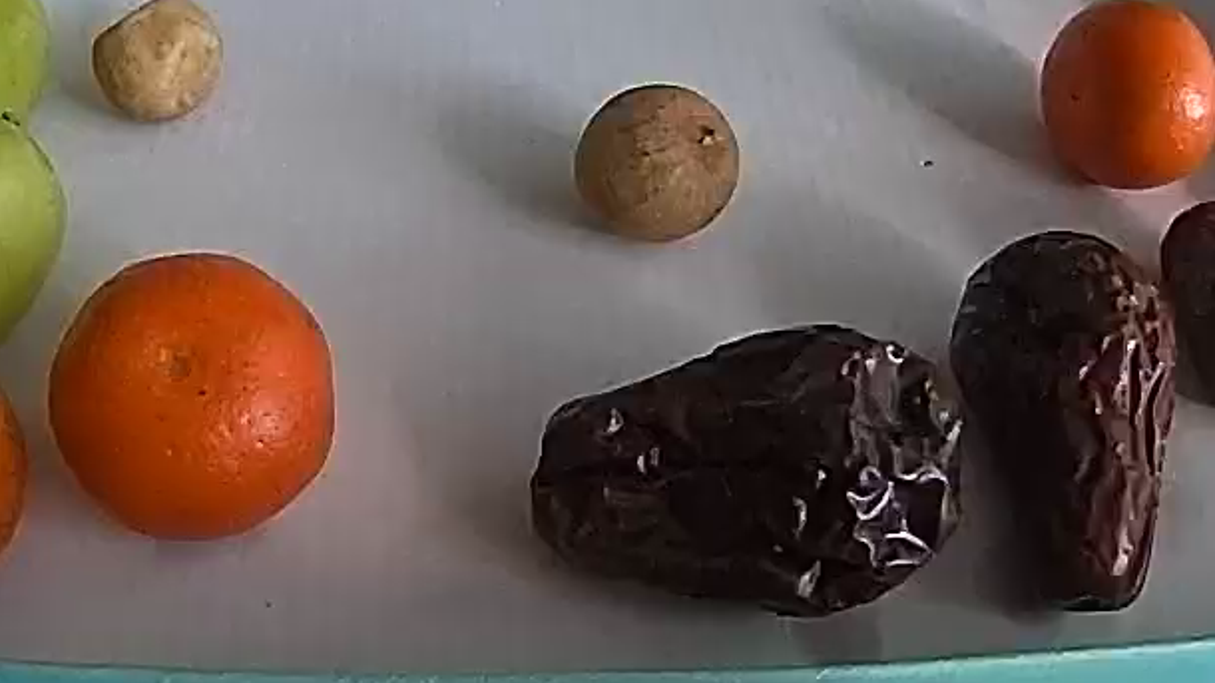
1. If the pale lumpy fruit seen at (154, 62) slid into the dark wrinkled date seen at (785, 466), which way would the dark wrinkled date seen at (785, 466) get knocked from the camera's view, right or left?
right
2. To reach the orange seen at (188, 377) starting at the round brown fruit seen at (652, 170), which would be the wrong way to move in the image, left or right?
right
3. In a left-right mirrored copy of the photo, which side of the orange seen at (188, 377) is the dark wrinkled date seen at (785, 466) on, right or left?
left
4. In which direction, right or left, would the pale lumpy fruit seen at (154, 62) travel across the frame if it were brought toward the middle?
right
